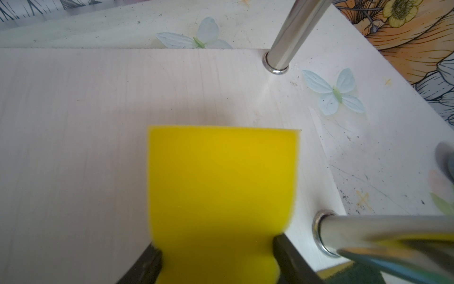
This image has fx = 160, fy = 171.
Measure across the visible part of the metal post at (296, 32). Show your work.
Actual span ≈ 2.3 cm
Edge pixels: (283, 24), (305, 38)
Apparent span = sqrt((305 - 283)^2 + (38 - 24)^2) = 26 px
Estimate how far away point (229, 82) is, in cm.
16.0
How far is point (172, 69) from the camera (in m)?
0.155
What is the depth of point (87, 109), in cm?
13.0
